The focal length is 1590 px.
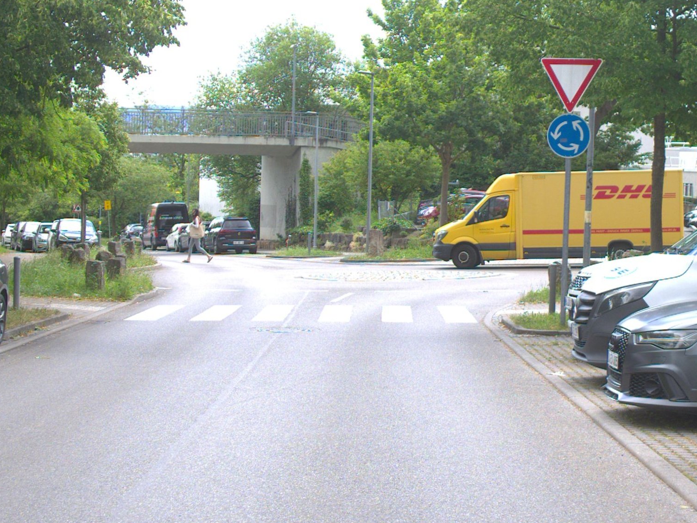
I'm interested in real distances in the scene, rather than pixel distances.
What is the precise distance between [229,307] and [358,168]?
4523cm

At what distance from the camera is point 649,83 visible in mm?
21559

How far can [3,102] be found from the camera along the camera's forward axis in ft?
67.4

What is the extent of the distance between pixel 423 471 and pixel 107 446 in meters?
2.49

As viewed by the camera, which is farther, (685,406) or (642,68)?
(642,68)

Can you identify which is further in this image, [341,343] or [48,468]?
[341,343]

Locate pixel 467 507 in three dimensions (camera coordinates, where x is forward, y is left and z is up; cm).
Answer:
(873, -65, -134)

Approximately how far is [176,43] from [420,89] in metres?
32.8

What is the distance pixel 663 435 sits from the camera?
37.6 feet

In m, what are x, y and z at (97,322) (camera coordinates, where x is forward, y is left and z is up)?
(23.82, 3.75, -0.90)

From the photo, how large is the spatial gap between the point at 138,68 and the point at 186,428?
11.1m

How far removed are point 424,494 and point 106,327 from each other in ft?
47.1

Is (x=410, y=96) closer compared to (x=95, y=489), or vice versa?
(x=95, y=489)

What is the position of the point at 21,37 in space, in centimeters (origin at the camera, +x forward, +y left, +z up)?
(1942, 398, 271)

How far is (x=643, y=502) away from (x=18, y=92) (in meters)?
13.5

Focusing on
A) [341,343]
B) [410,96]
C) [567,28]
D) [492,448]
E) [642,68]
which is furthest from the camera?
[410,96]

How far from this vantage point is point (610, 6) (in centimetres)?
2276

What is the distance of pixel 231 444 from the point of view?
36.7 feet

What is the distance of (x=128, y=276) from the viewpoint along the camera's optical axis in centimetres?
3140

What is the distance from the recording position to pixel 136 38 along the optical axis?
2213 cm

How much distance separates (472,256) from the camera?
147ft

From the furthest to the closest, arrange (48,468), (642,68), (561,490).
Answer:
(642,68), (48,468), (561,490)

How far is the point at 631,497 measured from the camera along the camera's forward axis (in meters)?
9.06
